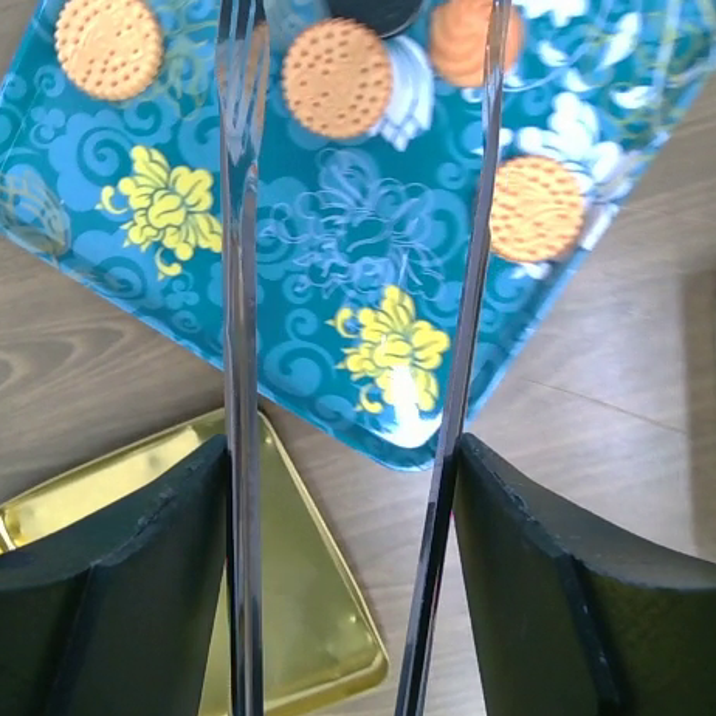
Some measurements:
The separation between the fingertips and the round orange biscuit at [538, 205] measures eighteen centimetres.
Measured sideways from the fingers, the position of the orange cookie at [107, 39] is ten centimetres to the left.
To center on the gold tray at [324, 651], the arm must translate left.
